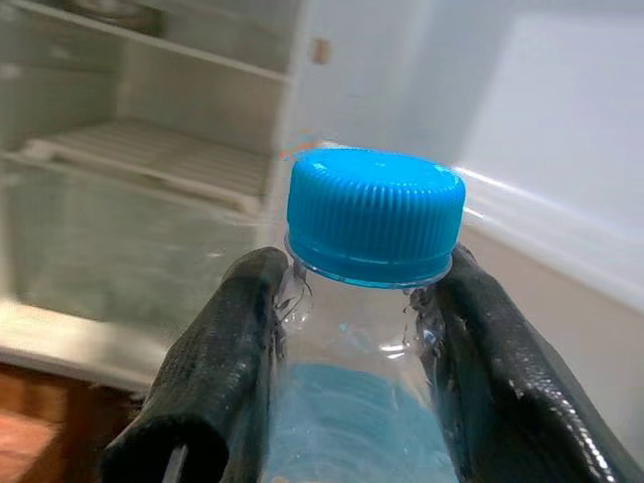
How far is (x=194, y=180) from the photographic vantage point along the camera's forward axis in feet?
1.71

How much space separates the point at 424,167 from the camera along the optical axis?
7.7cm

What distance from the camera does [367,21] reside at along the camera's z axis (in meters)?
0.25

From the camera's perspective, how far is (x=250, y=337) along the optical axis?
6.4 cm

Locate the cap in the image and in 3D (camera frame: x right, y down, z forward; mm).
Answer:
[374,215], at (9, -3, 64)

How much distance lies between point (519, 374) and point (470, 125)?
22.2 cm

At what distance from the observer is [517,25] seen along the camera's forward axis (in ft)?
0.76

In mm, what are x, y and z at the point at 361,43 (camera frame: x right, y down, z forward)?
(27, -121, 257)

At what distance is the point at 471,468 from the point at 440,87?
9.52 inches

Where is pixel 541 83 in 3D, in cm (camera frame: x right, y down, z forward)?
(12.2, -8.4, 22.3)

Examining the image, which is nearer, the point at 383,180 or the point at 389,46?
the point at 383,180

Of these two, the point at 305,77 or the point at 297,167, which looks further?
the point at 305,77

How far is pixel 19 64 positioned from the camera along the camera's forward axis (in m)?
0.49

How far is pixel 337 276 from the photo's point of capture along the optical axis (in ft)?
0.23

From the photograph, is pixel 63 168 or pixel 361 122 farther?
pixel 63 168

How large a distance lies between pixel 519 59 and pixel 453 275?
211mm

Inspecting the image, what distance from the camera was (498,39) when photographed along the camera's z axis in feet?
0.79

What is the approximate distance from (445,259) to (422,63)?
0.751 feet
